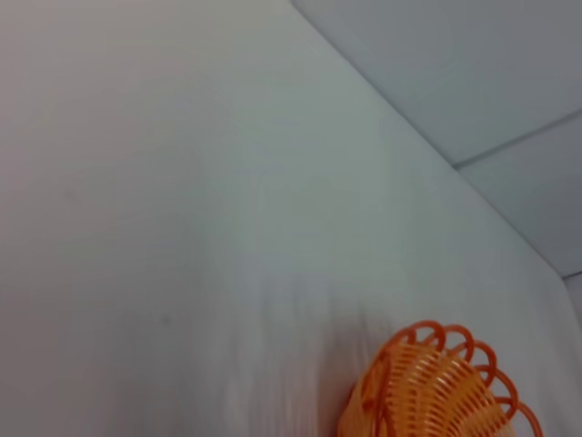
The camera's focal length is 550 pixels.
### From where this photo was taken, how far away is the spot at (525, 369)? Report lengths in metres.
0.470 metres

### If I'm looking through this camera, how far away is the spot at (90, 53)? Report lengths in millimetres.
195 millimetres

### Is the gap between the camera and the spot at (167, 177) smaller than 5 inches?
no

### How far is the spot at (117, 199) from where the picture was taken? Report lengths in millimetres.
179 millimetres

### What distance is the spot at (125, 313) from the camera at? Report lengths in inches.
6.4 inches

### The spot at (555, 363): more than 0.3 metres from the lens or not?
yes

